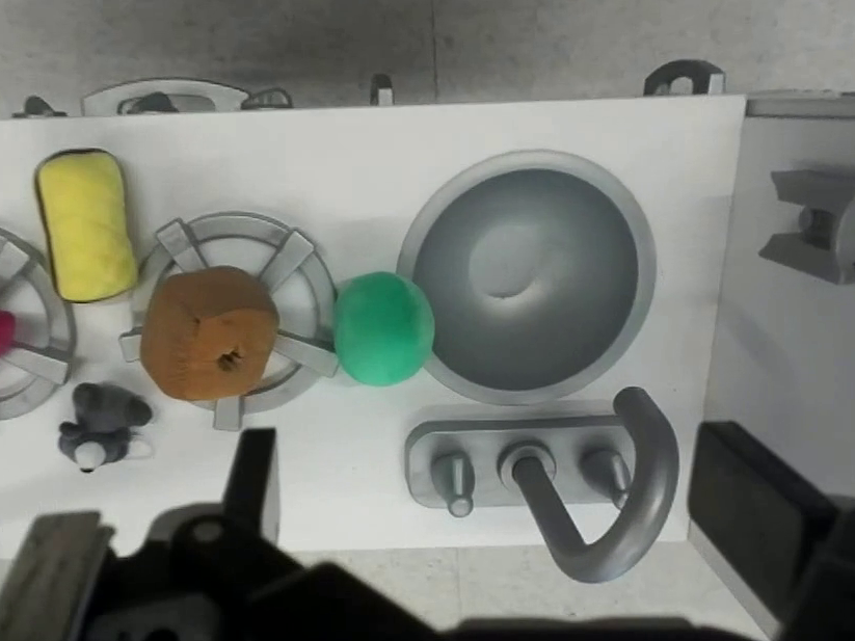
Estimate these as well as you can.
Question: Is it untrue that the green ball is not right of the brown toy? Answer in JSON.
Answer: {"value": "yes"}

Question: If tape were laid horizontally from the left edge of the picture, which would it reach only using more tape, the brown toy or the green ball? Answer in JSON.
Answer: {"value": "the green ball"}

